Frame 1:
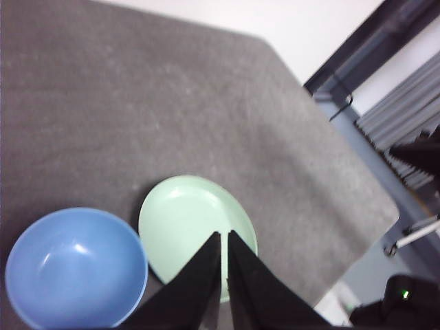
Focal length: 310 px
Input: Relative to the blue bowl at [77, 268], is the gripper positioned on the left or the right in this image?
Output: Right.
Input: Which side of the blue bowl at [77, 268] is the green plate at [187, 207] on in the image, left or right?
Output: Right.
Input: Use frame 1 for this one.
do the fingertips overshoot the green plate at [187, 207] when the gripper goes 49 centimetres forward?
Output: Yes.
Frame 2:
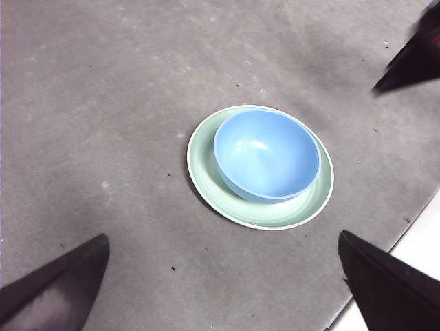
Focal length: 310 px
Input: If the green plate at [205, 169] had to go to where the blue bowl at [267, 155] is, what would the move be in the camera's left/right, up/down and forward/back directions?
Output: Right 8.9 centimetres, up 2.0 centimetres, forward 3.5 centimetres.
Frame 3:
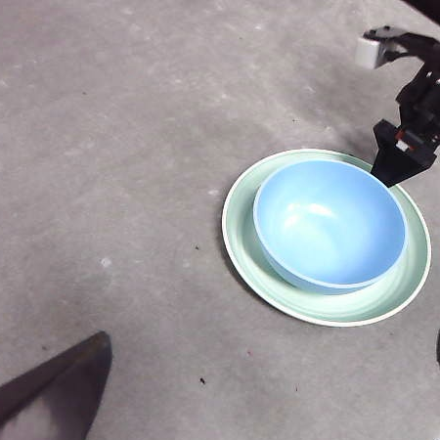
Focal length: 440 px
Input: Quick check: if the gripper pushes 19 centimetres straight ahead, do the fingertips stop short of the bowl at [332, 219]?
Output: Yes.
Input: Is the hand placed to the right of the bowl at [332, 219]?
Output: No.
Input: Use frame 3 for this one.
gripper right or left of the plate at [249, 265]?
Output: Right.
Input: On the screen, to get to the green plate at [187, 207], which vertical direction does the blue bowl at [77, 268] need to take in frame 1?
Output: Up.
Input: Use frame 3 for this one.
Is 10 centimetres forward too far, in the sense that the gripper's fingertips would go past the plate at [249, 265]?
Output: No.
